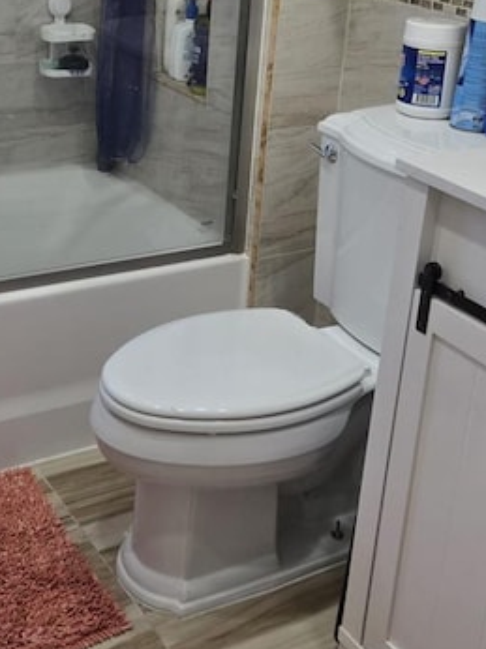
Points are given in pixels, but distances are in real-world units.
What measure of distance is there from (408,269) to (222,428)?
1.49 feet

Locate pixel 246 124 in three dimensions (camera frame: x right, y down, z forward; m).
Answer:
(0.01, -0.45, 2.41)

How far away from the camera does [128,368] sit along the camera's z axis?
1.89m

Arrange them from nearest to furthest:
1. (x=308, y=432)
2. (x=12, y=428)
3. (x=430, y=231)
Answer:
(x=430, y=231) → (x=308, y=432) → (x=12, y=428)

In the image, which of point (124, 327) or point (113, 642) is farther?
point (124, 327)

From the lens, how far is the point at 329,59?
239 cm

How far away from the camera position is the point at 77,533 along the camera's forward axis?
2.19m

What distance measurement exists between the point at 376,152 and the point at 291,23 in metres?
0.57

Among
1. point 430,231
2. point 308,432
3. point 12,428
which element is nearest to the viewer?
point 430,231

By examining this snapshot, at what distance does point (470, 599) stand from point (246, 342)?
0.64 m

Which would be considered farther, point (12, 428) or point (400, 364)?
point (12, 428)

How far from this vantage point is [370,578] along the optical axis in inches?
69.0

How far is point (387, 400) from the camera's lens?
164cm

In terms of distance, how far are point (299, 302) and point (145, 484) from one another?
2.66ft

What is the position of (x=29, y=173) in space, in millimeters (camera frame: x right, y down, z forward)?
(-513, -362, 2535)

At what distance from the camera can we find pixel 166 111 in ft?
8.49

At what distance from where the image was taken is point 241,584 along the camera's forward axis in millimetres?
2061

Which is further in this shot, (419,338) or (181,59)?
(181,59)

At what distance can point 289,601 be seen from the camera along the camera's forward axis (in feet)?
6.78

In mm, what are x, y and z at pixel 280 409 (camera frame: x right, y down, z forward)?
(61, 138, 1831)

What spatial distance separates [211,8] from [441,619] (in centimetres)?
144

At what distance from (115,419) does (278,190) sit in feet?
2.73

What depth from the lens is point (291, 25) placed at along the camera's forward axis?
2.30m
